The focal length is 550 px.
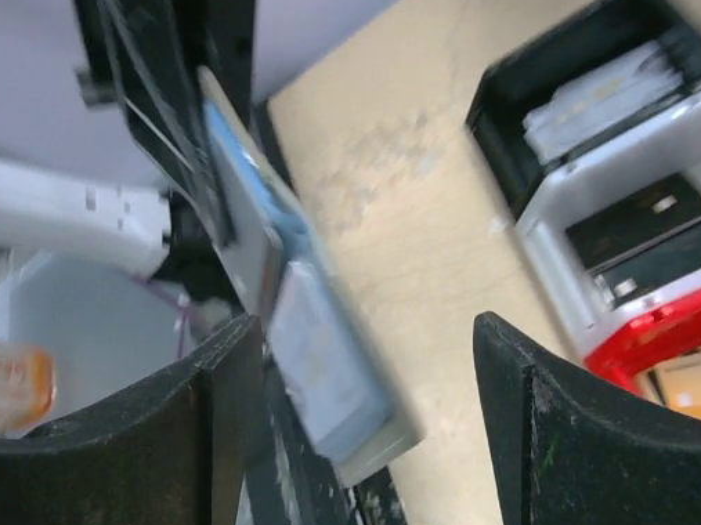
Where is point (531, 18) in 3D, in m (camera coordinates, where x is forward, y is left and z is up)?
(0.545, -0.185, 0.249)

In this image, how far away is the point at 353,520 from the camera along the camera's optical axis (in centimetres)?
46.8

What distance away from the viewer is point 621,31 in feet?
1.447

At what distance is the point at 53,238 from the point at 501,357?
0.415 m

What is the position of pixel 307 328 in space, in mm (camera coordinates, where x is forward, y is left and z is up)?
(192, 15, -23)

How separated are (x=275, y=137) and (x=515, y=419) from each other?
633 millimetres

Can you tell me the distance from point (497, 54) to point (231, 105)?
425mm

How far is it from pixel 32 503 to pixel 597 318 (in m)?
0.390

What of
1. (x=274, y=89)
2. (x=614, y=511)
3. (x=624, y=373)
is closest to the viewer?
(x=614, y=511)

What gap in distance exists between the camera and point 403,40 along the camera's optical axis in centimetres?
63.1

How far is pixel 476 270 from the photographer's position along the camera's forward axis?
1.595 feet

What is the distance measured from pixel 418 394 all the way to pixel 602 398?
404 millimetres

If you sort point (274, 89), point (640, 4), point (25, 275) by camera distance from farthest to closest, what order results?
point (25, 275), point (274, 89), point (640, 4)

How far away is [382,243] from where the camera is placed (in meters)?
0.551

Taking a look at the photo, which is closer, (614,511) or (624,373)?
(614,511)

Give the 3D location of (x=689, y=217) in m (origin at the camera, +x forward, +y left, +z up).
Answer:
(0.385, -0.248, 0.033)

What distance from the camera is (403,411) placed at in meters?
0.161

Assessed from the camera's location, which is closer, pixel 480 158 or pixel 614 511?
pixel 614 511

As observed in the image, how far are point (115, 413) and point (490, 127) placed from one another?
1.468ft

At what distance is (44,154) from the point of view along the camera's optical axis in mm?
742

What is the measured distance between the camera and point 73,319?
78.4 centimetres

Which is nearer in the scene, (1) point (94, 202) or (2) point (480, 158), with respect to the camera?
(1) point (94, 202)

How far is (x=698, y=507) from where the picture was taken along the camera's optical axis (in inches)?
2.00
